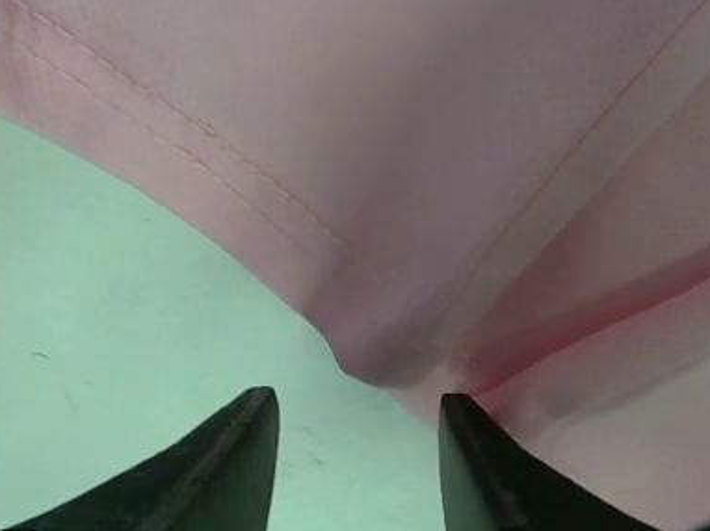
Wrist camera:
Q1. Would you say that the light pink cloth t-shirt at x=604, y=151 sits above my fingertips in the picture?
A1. Yes.

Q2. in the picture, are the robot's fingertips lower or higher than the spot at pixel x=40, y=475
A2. Higher.

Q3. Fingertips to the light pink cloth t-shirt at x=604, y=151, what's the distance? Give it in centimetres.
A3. 6.8 centimetres.

